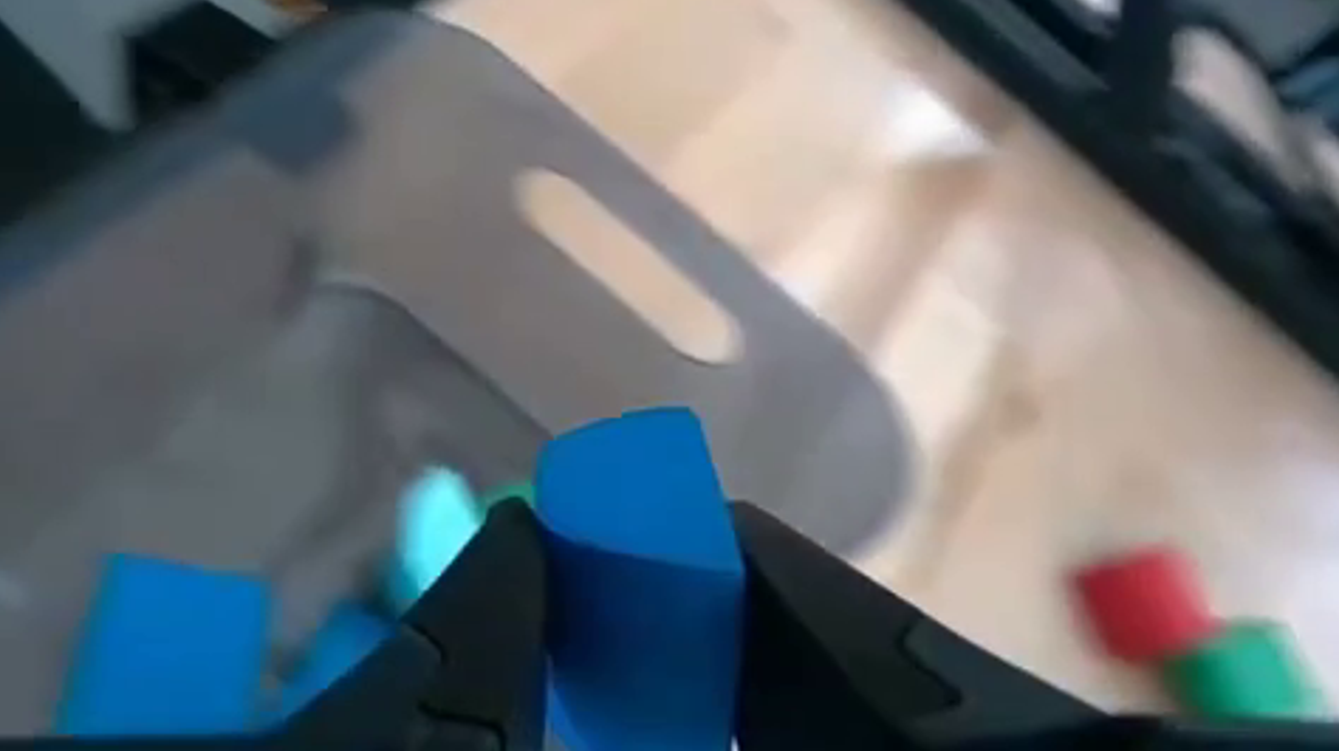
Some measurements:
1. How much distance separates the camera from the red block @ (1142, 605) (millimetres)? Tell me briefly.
In this image, the depth of the red block @ (1142, 605) is roughly 276 millimetres.
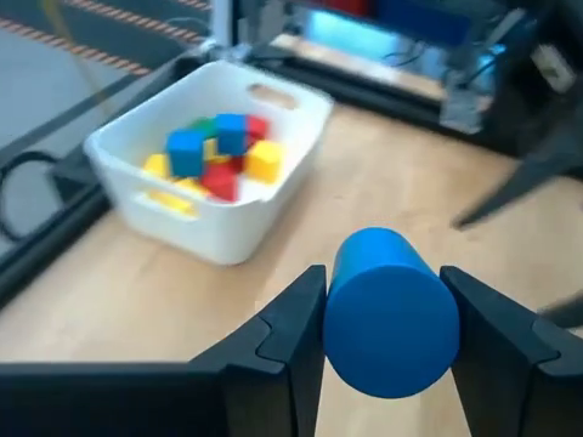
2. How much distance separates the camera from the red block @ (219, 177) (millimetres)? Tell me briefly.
In this image, the depth of the red block @ (219, 177) is roughly 358 millimetres.
